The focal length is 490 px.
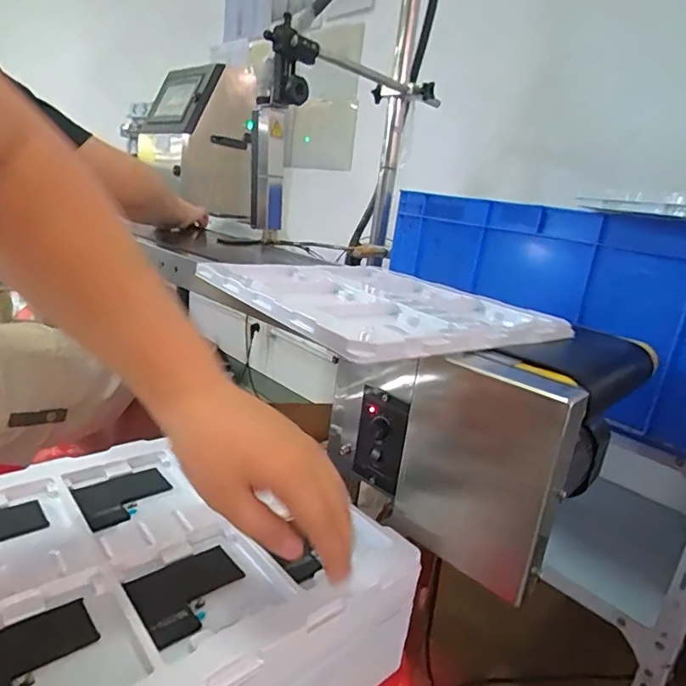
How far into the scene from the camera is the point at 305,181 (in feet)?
6.656

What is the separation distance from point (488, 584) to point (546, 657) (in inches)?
32.36

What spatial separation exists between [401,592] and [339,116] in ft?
5.476

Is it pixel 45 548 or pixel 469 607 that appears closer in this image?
pixel 45 548

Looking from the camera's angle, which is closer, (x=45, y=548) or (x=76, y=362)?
(x=45, y=548)

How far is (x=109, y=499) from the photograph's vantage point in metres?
0.426

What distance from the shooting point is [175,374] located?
0.280m

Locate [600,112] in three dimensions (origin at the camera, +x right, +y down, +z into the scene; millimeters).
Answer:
(493, -441, 933)

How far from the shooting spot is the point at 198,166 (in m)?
2.223

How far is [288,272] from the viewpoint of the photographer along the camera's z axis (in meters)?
0.622

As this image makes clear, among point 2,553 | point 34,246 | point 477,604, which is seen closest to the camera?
point 34,246

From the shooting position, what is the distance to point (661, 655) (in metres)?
0.694

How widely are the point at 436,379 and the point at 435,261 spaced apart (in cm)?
54.2

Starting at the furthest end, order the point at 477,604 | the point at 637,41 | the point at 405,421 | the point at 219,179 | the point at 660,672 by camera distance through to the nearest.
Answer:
1. the point at 219,179
2. the point at 477,604
3. the point at 660,672
4. the point at 637,41
5. the point at 405,421

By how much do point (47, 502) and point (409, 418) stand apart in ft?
1.063

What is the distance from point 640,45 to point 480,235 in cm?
31.5

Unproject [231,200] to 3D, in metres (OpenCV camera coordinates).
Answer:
(-0.511, -0.651, 2.230)

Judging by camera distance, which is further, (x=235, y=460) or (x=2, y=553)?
(x=2, y=553)

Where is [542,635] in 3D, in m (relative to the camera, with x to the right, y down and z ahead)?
(0.416, 0.611, 1.017)

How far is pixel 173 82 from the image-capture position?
1.861 m

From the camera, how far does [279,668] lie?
0.310 meters

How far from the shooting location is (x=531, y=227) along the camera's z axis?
723mm

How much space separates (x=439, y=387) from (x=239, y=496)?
0.697 ft
